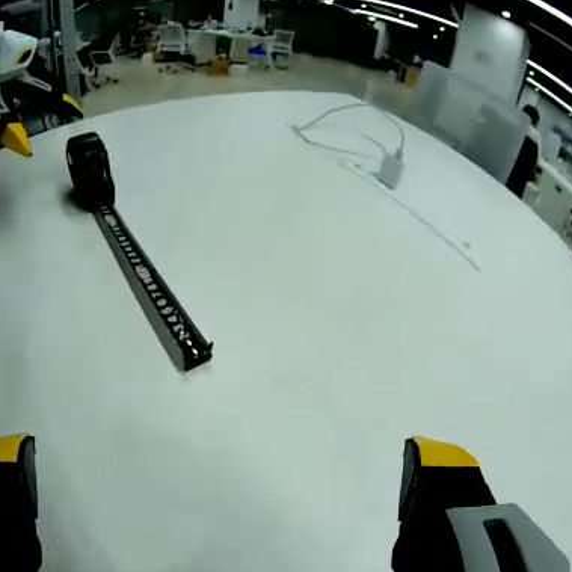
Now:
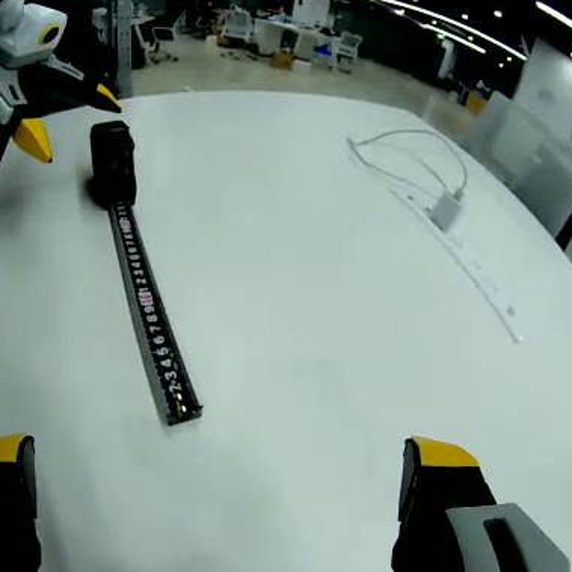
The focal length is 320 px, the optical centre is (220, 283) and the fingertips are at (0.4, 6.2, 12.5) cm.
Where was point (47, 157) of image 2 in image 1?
[28, 153]
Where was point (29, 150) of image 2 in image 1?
[14, 147]
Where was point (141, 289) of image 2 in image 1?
[137, 266]
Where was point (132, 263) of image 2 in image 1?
[124, 248]
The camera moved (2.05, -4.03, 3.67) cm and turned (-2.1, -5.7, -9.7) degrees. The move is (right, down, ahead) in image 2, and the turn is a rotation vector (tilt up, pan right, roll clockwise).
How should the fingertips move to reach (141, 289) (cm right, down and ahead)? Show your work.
Same point in image 1: (137, 266)
Lens distortion: small
Without the rotation = (137, 266) rotated by (2.1, 5.7, 9.7) degrees = (175, 244)
Disparity in y = 244 - 289 = -45 px
Pixels from centre = 244 - 283 = -39 px
Depth = (focal length * move down - pixels from centre * move ahead) / disparity = (320 * (-4.03) - (-39) * 3.67) / (-45) = (-1289.6 - (-143.13)) / (-45) = -1146.47 / (-45) = 25.5 cm
Right of the camera ~ -6.5 cm
Down from the camera ~ 0.4 cm
Offset = (right, down, depth) - fingertips = (-6.5, 0.4, 25.5) - (0.4, 6.2, 12.5) = (-6.9, -5.8, 13.0) cm
Would the fingertips close on that exact spot? no
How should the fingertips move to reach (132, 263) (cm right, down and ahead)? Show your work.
Same point in image 1: (124, 248)
Lens distortion: small
Without the rotation = (124, 248) rotated by (2.1, 5.7, 9.7) degrees = (165, 224)
Disparity in y = 224 - 263 = -39 px
Pixels from centre = 224 - 283 = -59 px
Depth = (focal length * move down - pixels from centre * move ahead) / disparity = (320 * (-4.03) - (-59) * 3.67) / (-39) = (-1289.6 - (-216.53)) / (-39) = -1073.07 / (-39) = 27.5 cm
Right of the camera ~ -7.8 cm
Down from the camera ~ -1.8 cm
Offset = (right, down, depth) - fingertips = (-7.8, -1.8, 27.5) - (0.4, 6.2, 12.5) = (-8.2, -8.0, 15.0) cm
Would the fingertips close on that exact spot? no
